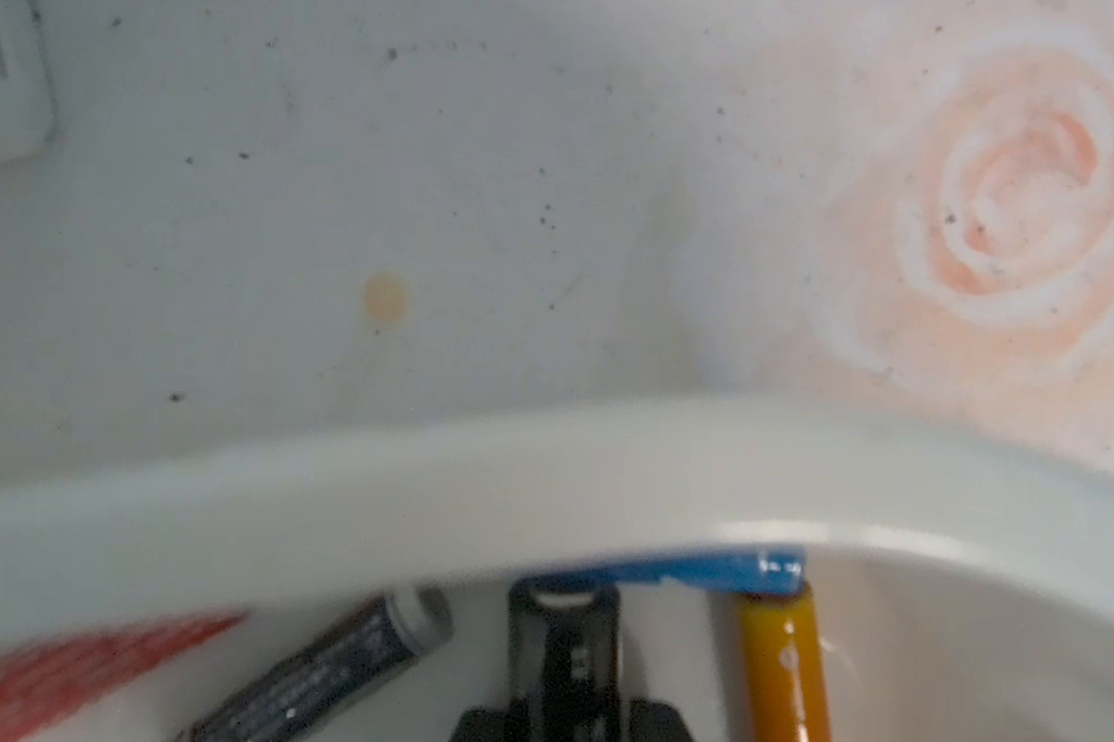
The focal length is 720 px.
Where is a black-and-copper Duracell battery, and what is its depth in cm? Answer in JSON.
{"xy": [564, 613], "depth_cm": 8.4}
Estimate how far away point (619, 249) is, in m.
0.09
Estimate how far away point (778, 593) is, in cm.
8.9
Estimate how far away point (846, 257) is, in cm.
9.2
